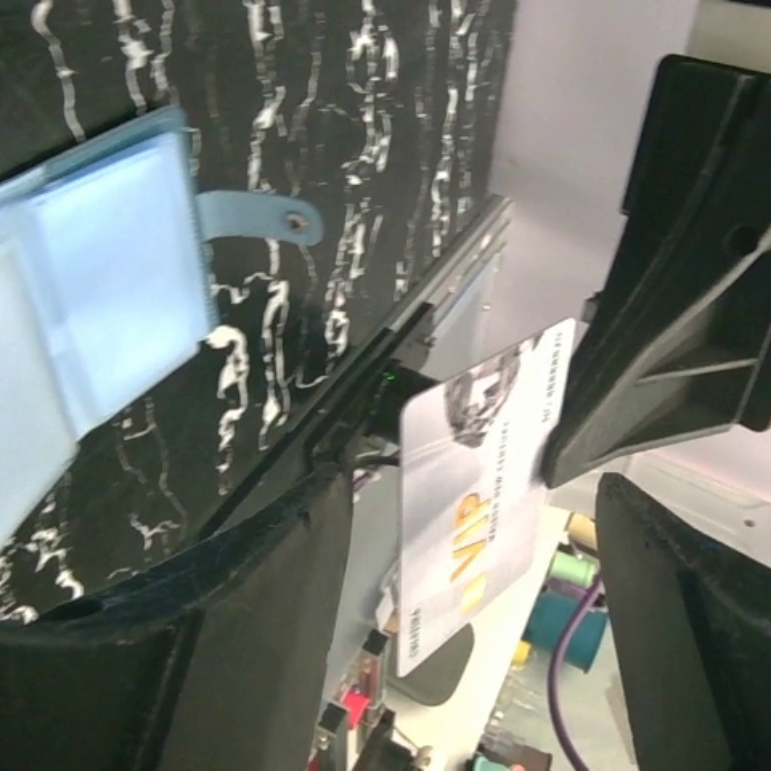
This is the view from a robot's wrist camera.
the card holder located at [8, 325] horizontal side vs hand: left
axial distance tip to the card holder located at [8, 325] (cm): 6.5
